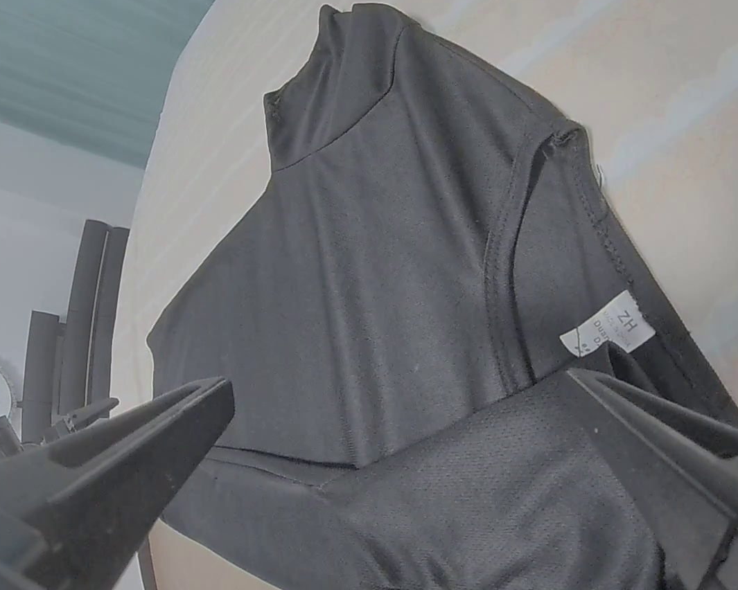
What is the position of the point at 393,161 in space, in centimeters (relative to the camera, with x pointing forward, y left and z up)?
(20.6, -1.5, 8.0)

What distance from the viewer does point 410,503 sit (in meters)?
0.17

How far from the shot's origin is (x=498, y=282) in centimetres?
15.4

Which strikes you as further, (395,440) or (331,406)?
(331,406)

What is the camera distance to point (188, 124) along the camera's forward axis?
0.66 meters

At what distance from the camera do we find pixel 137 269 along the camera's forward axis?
749mm

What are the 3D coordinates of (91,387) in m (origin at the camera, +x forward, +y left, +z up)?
(1.812, 1.580, -0.610)

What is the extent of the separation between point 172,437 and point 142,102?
2322 mm

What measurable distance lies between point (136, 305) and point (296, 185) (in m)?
0.61

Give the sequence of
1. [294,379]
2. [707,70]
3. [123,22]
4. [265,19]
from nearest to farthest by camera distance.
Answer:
[707,70] < [294,379] < [265,19] < [123,22]

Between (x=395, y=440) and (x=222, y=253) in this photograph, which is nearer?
(x=395, y=440)

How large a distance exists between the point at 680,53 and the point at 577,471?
0.573ft

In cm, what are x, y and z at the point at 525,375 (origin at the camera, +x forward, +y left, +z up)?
(14.1, -6.3, -3.5)

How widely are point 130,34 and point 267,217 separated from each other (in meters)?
1.81

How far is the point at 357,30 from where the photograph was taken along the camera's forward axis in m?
0.21

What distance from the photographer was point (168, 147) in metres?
0.77

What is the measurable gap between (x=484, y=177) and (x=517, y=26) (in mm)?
94

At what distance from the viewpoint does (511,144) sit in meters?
0.15

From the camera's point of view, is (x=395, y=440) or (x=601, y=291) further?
(x=395, y=440)

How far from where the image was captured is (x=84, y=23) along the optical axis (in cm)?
111.6

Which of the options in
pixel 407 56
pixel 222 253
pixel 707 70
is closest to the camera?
pixel 707 70

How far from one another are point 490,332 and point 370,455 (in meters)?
0.10

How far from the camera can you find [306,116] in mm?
283
